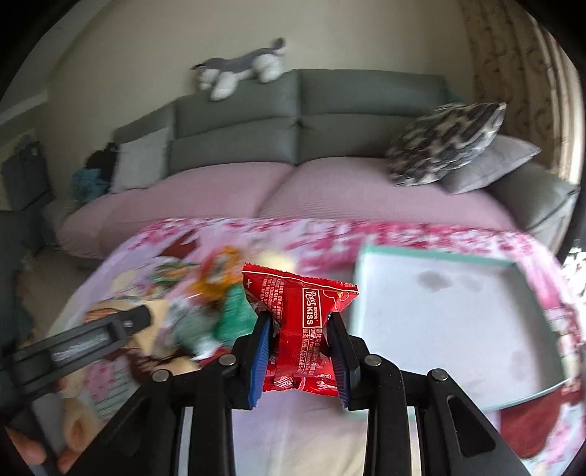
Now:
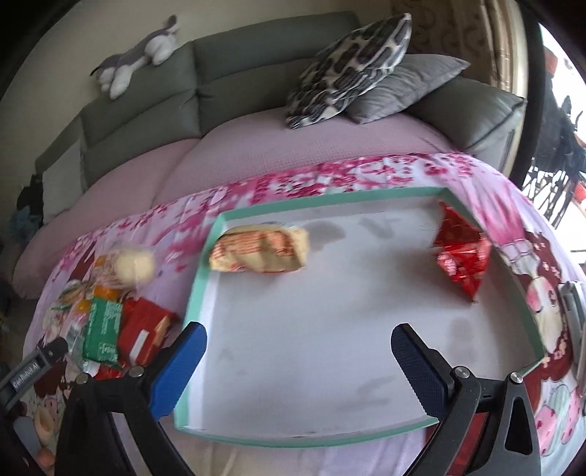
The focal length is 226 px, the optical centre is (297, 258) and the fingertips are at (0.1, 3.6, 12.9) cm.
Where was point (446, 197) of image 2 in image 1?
[513, 270]
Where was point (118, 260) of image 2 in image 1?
[267, 258]
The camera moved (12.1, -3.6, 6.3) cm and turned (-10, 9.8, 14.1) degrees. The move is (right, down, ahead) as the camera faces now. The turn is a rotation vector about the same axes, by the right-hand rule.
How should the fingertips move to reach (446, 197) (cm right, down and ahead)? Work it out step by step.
Match in image 1: (513, 270)
Lens distortion: too large to triangulate
Depth ≈ 23.6 cm
Right of the camera ≈ 19.1 cm
Down from the camera ≈ -7.8 cm
From the fingertips = (right, down, depth) - fingertips = (19.1, -7.8, 23.6) - (0.1, 3.6, 12.9) = (19.0, -11.4, 10.7) cm
Between the fingers? no
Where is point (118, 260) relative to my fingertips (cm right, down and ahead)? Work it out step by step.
Match in image 1: (267, 258)
Lens distortion: too large to triangulate
Depth ≈ 21.1 cm
Right of the camera ≈ -21.6 cm
Down from the camera ≈ 0.2 cm
From the fingertips = (right, down, depth) - fingertips = (-21.6, 0.2, 21.1) - (0.1, 3.6, 12.9) = (-21.7, -3.4, 8.2) cm
Between the fingers? no
